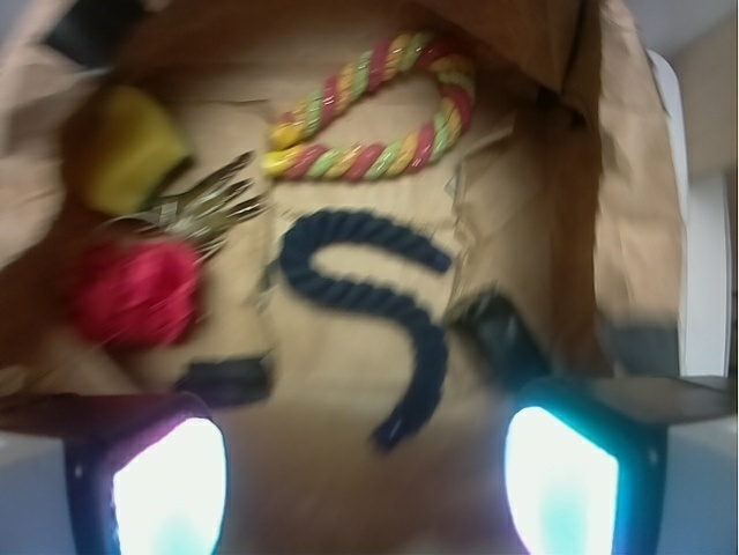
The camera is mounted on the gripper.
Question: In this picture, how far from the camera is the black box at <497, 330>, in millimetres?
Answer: about 167mm

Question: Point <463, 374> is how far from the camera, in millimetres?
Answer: about 204mm

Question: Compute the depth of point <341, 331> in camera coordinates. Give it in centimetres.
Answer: about 20.9cm

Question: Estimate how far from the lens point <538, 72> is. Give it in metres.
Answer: about 0.149m

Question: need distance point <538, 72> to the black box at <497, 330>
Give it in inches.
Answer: about 4.3in

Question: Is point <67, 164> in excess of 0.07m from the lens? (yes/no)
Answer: yes

